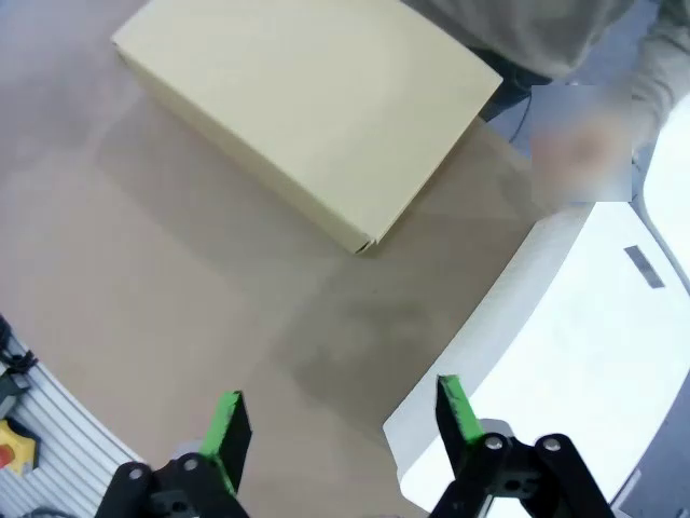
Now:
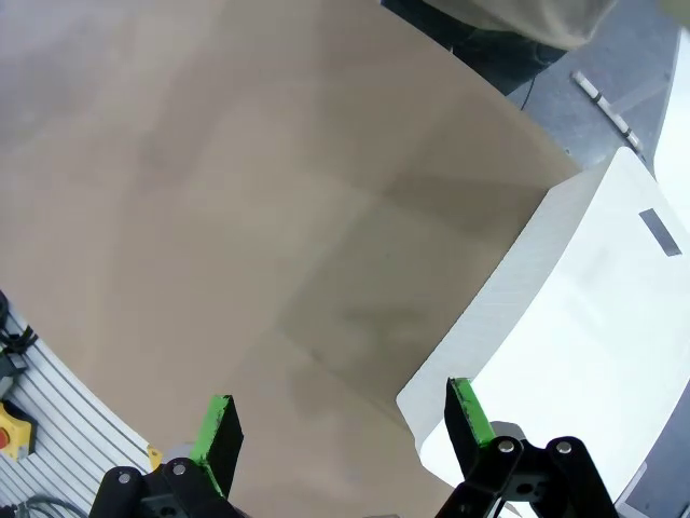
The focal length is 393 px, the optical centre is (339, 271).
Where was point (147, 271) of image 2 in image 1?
[144, 298]
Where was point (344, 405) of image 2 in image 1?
[334, 429]
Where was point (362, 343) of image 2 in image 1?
[351, 372]
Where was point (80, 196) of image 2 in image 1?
[78, 223]
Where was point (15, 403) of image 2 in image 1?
[19, 420]
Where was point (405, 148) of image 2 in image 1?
hidden
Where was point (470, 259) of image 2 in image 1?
[456, 291]
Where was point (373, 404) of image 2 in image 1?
[362, 428]
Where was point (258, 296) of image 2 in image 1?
[251, 325]
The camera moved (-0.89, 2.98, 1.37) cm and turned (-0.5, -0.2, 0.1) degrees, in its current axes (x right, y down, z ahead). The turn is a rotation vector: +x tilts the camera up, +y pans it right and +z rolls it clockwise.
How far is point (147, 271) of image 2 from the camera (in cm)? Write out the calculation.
Match in image 1: (144, 298)
Lens distortion: too large to triangulate
Depth ≈ 42.3 cm
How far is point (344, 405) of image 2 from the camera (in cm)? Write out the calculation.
Match in image 1: (334, 429)
Lens distortion: too large to triangulate
Depth ≈ 39.8 cm
